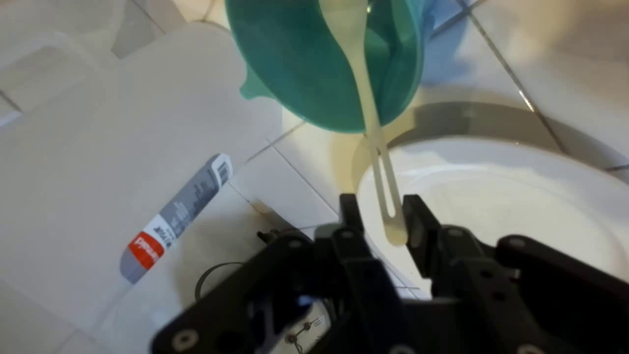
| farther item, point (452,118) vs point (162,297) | point (162,297) |
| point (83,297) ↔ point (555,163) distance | 259 mm |
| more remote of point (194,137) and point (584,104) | point (194,137) |
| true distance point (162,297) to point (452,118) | 365 mm |
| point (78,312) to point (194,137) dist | 124 mm |
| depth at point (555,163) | 180 mm |
